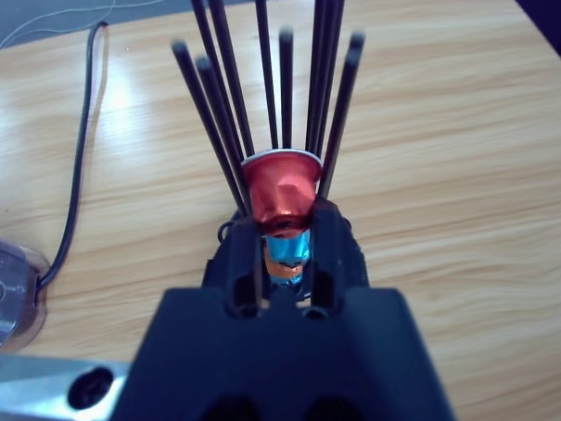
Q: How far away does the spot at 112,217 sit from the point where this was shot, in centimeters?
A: About 27.1 centimeters.
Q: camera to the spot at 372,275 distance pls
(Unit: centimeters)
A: About 24.0 centimeters.
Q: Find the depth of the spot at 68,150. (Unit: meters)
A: About 0.306 meters.
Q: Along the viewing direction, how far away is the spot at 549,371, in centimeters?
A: About 20.4 centimeters.
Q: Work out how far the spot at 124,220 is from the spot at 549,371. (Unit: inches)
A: About 15.5 inches.
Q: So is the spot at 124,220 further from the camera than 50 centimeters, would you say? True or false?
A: False.
